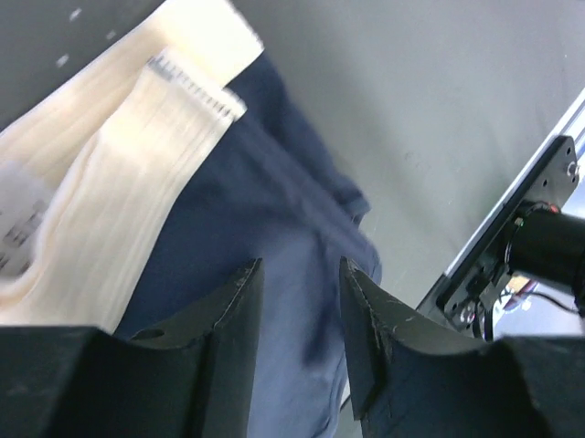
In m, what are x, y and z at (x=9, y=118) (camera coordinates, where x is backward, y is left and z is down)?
(-0.118, 0.096, -0.034)

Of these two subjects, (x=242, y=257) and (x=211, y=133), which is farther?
(x=242, y=257)

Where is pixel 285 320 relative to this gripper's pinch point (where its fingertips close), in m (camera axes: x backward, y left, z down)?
(-0.047, 0.007, 0.037)

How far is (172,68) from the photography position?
124 mm

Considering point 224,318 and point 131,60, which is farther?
point 131,60

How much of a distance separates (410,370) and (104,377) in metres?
0.039

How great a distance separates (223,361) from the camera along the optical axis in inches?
3.09

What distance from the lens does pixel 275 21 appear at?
0.509 feet

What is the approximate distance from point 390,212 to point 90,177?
0.578 feet

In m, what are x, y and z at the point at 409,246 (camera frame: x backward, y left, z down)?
(-0.258, -0.082, 0.020)

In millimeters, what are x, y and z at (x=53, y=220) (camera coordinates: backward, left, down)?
(-108, 74, 0)

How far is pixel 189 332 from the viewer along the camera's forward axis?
0.073 m

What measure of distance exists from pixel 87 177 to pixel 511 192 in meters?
0.322

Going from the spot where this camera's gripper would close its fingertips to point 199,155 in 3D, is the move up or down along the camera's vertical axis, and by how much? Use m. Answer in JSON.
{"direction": "up", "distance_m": 0.043}

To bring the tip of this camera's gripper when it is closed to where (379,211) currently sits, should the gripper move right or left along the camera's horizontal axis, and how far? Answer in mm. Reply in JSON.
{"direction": "right", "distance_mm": 52}

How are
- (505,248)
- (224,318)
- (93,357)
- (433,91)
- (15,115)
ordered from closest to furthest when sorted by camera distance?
(93,357) < (224,318) < (15,115) < (433,91) < (505,248)

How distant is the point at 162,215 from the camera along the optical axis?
5.25 inches

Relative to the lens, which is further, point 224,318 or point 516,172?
point 516,172

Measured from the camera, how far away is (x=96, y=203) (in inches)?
4.57

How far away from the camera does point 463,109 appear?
0.795ft

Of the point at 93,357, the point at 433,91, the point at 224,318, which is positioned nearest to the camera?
the point at 93,357

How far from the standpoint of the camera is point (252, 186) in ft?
0.494

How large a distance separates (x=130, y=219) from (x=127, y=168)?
0.058ft

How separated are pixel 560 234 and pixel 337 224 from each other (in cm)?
21.3

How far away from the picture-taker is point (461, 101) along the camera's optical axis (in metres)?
0.239

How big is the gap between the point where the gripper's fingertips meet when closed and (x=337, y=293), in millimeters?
64

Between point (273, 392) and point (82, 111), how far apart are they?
0.567 ft
